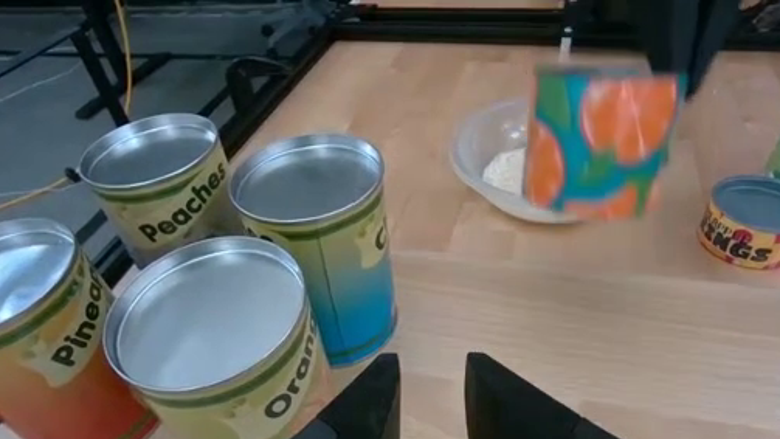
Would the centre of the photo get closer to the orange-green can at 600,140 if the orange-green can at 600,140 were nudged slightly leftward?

yes

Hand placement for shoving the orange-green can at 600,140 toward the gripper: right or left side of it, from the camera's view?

right

